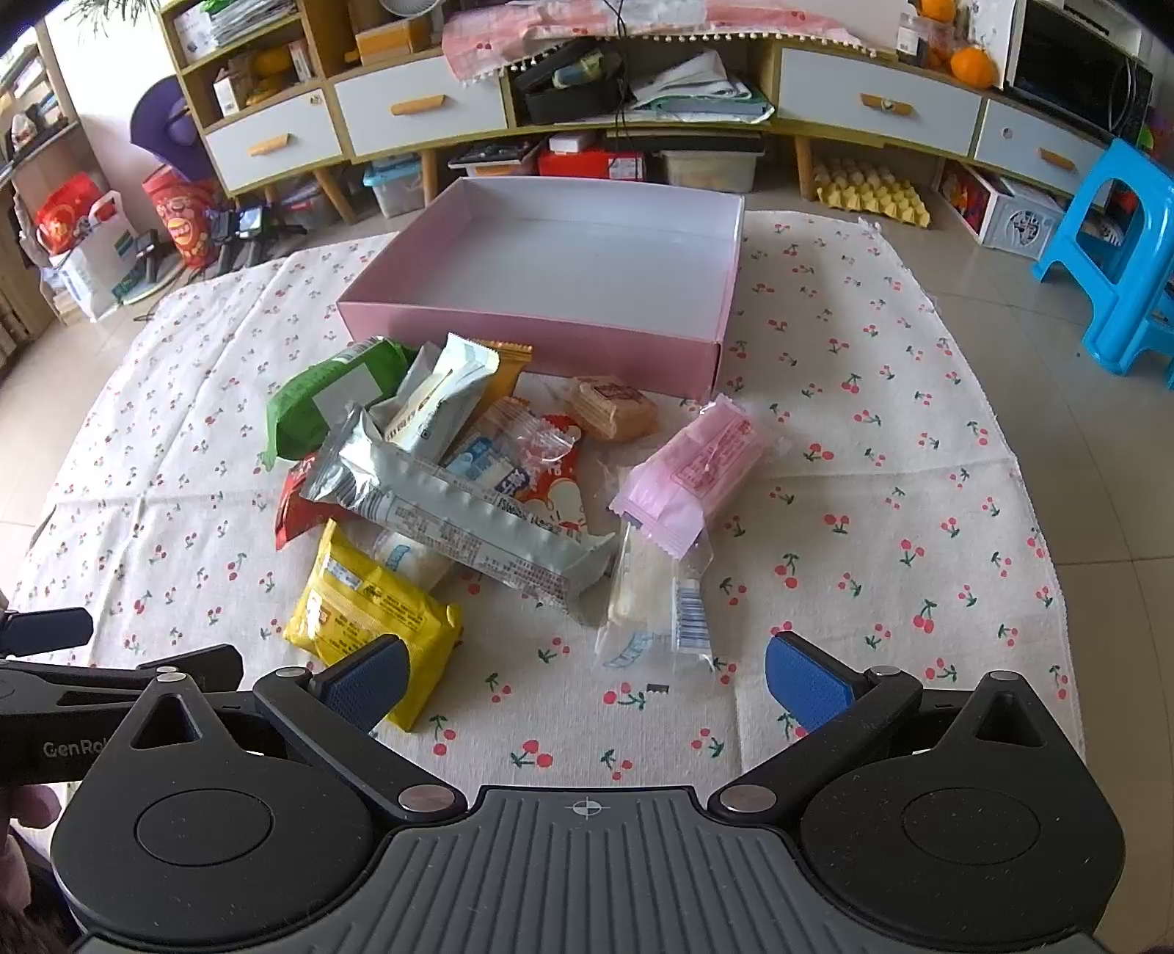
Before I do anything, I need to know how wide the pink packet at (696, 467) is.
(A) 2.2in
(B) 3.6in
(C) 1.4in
C
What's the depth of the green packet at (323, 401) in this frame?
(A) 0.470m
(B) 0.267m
B
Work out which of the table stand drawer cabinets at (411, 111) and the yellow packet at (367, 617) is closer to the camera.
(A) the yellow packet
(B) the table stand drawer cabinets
A
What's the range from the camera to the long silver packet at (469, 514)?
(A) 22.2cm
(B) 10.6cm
A
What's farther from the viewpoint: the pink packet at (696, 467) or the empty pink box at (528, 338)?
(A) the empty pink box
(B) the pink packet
A
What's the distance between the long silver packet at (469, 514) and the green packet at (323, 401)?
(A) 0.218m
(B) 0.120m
B
